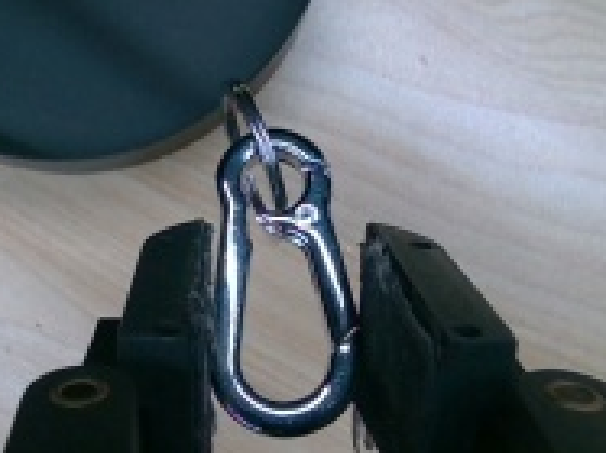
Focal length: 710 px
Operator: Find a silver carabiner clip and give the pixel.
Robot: (280, 415)
